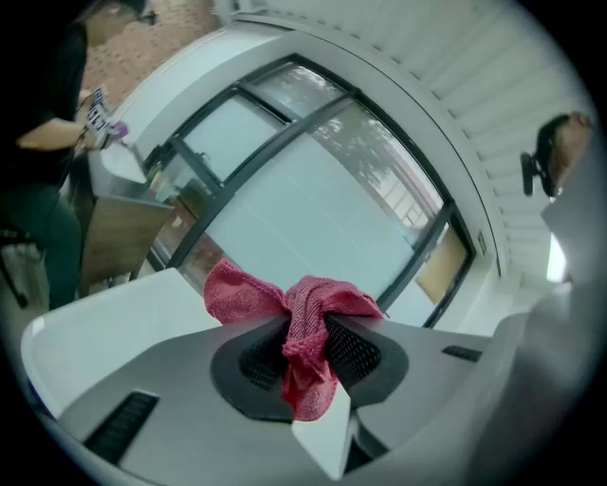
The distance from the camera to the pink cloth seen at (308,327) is 8.6 cm.
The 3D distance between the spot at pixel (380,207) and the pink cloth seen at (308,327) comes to 129.8 cm.
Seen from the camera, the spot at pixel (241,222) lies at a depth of 106.1 cm.
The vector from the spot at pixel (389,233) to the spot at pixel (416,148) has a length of 96.5 cm.
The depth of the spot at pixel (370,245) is 115.0 cm.
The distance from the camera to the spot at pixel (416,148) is 108.4 cm.
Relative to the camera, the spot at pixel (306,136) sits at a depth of 106.8 cm.
